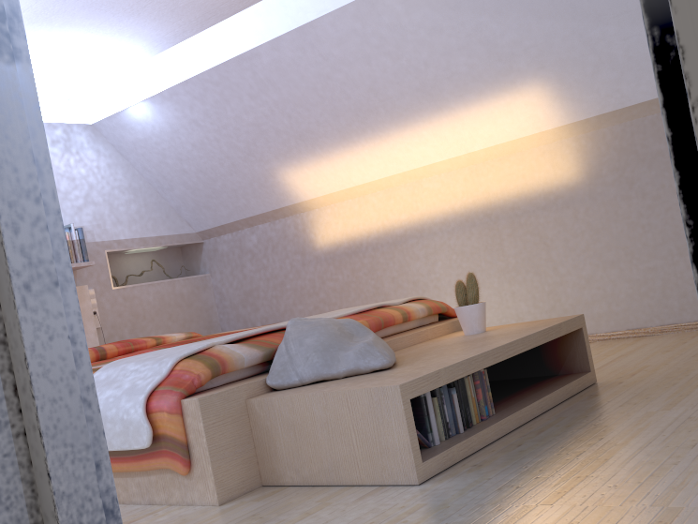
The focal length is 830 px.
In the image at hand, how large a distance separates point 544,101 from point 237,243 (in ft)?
9.38

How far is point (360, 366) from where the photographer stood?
114 inches

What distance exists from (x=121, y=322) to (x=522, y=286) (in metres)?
2.95

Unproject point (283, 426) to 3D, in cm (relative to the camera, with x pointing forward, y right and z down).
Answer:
(275, -22, 55)

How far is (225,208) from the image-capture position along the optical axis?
21.6 feet

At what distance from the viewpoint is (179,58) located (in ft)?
18.1

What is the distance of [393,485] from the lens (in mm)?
2517

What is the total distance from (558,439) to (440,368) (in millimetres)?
459

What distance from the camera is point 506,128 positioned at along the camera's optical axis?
16.9 ft

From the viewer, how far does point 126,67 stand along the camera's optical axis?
569cm

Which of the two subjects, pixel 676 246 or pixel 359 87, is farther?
pixel 359 87

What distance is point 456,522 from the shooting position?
203 cm

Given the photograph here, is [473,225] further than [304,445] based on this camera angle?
Yes

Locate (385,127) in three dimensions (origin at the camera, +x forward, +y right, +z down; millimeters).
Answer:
(5442, 235, -867)

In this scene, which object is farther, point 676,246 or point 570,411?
point 676,246

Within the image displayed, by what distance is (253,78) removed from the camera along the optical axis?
5.46 meters

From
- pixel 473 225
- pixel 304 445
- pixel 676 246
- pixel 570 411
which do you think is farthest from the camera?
pixel 473 225

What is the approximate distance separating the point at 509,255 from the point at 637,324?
0.90 metres

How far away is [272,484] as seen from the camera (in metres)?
2.81

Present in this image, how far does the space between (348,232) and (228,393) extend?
3401 millimetres

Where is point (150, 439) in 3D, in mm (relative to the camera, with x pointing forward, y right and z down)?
(2730, -663, 591)

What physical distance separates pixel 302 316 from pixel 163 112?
1844 millimetres

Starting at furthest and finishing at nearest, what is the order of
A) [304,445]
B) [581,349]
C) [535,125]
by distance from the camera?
[535,125] → [581,349] → [304,445]
